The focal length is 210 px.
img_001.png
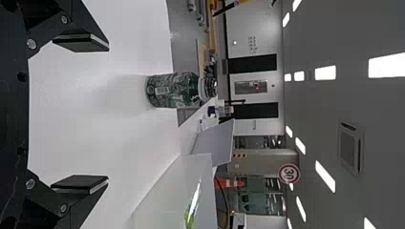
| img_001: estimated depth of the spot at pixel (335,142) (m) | 4.32 |
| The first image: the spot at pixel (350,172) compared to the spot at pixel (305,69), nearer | spot at pixel (350,172) |
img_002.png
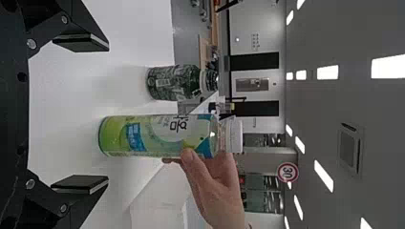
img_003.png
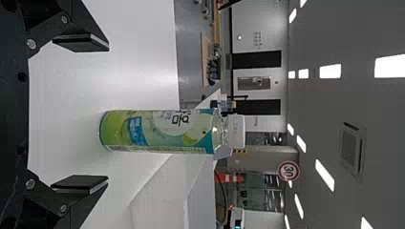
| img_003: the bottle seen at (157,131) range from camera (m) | 0.24 |
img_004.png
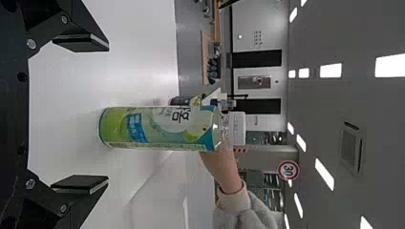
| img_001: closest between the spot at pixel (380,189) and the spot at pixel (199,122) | spot at pixel (199,122) |
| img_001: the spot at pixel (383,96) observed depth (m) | 2.71 |
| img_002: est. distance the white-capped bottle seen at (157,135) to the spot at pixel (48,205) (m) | 0.16 |
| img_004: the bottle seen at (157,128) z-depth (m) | 0.25 |
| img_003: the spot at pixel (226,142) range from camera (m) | 0.25 |
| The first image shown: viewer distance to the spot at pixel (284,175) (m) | 4.66 |
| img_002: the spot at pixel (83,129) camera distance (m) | 0.25 |
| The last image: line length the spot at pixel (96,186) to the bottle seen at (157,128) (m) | 0.11 |
